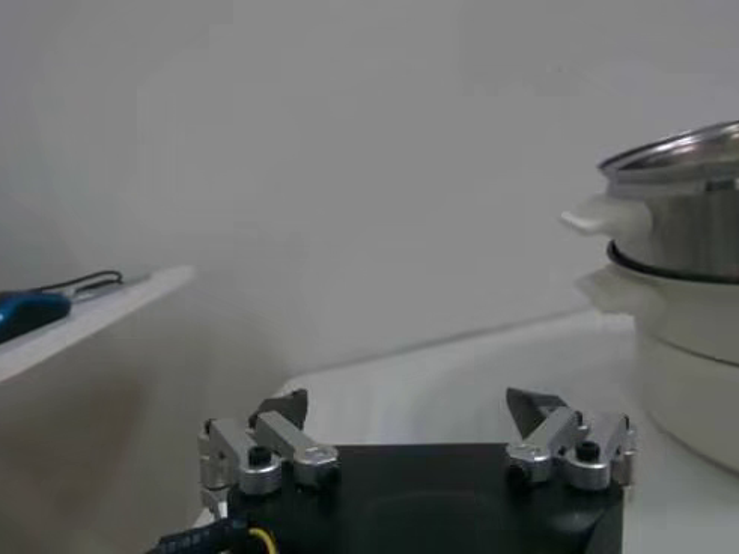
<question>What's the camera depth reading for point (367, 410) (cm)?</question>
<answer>58.3 centimeters</answer>
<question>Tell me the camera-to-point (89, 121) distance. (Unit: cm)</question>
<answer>70.4 centimeters</answer>
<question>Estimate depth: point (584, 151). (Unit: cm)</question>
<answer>64.9 centimeters</answer>
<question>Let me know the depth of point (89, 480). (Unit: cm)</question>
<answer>85.6 centimeters</answer>
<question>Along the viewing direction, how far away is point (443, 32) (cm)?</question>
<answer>63.3 centimeters</answer>
